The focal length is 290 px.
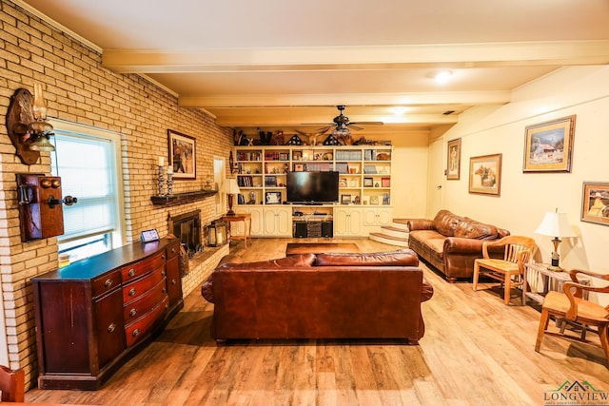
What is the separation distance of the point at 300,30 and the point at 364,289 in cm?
226

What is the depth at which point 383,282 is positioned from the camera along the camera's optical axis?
2.52 meters

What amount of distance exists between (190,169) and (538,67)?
4832 mm

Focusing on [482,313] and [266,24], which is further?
[482,313]

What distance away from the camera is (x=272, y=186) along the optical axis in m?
7.32

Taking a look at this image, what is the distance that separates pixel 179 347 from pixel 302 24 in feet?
9.71

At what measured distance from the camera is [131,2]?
2049 millimetres

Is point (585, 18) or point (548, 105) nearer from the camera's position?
point (585, 18)

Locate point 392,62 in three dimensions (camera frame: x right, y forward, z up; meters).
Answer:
(0.83, 2.78, 1.33)

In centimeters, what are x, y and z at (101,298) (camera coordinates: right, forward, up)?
(-145, 210, -68)

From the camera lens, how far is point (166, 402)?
1.98m

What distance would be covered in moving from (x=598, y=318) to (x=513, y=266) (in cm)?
141

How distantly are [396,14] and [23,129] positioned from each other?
9.14ft

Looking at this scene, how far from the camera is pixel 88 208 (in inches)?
109

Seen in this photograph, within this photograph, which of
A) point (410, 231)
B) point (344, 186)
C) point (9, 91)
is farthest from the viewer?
point (344, 186)

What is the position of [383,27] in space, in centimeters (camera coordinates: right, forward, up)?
(64, 240, 144)

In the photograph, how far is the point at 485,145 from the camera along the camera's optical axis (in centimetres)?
489

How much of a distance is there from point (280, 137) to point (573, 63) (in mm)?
5436

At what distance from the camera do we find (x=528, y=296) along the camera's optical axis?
3268 mm

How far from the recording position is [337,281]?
2520mm

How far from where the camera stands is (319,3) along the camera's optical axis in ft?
6.77

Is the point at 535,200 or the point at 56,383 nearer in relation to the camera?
the point at 56,383

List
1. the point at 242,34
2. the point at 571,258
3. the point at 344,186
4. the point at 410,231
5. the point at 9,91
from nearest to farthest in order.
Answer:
the point at 9,91
the point at 242,34
the point at 571,258
the point at 410,231
the point at 344,186
